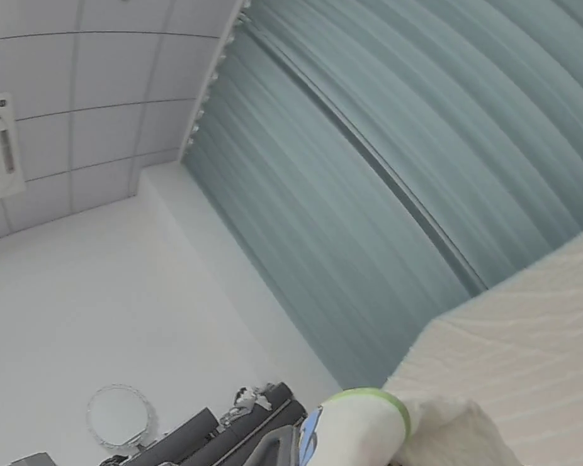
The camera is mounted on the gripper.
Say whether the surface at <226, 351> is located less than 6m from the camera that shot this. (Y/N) Y.
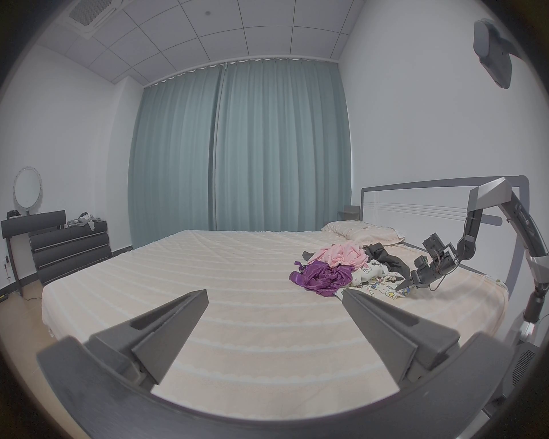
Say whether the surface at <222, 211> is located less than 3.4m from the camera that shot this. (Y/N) Y.
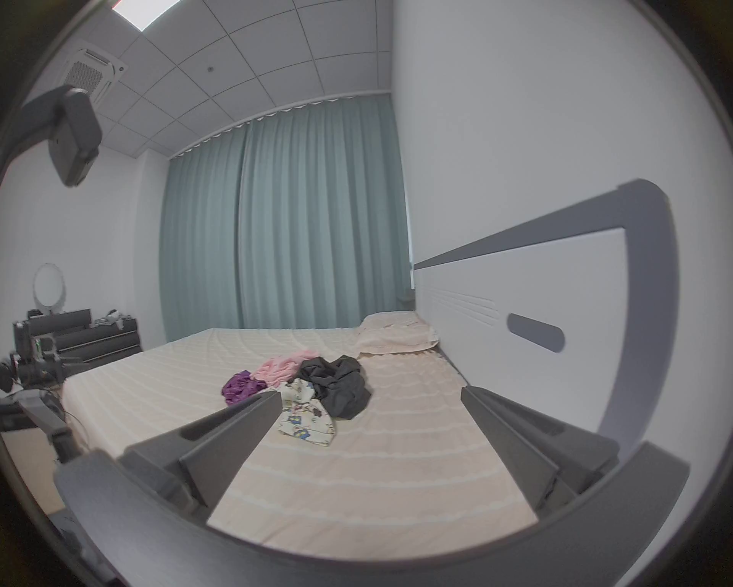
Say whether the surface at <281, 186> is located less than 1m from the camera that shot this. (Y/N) N.
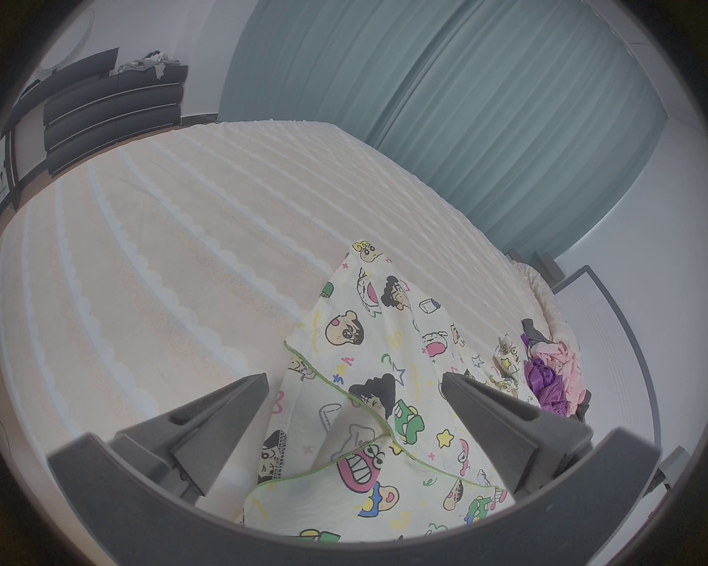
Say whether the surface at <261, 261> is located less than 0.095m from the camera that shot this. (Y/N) N.
